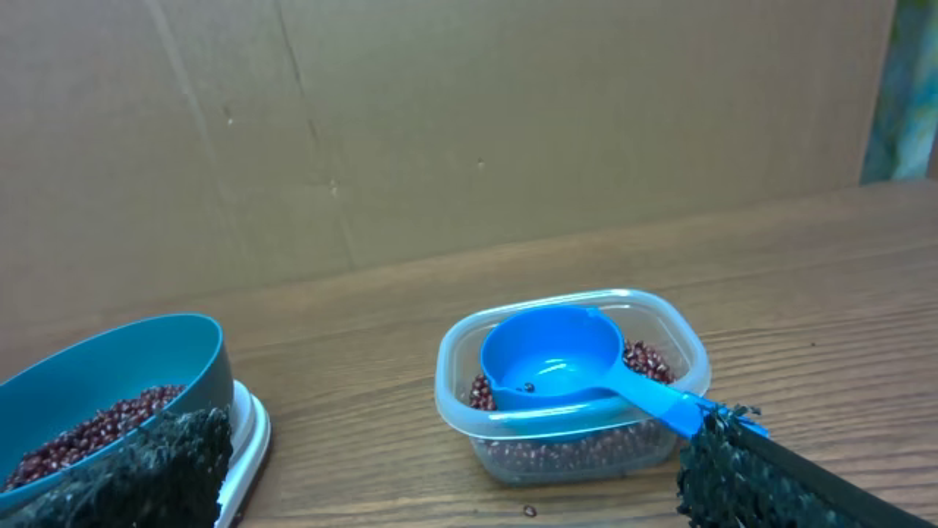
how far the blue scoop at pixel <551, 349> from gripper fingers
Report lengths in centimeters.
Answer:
About 25.0 cm.
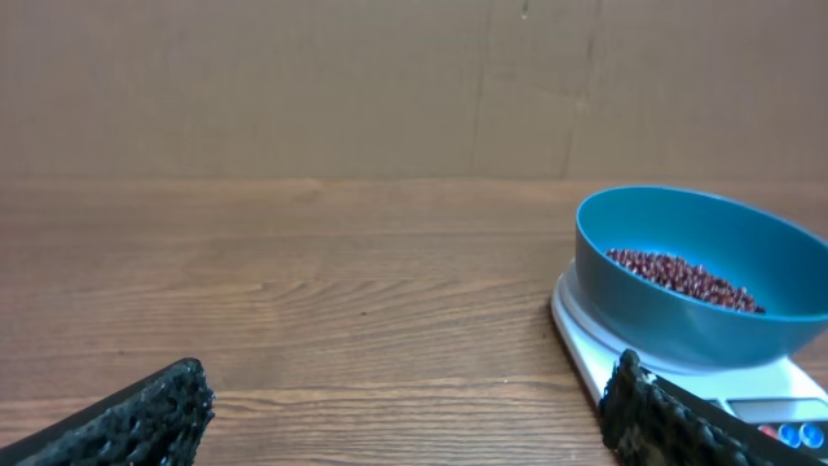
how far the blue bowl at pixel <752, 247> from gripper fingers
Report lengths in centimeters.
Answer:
About 35.6 cm.
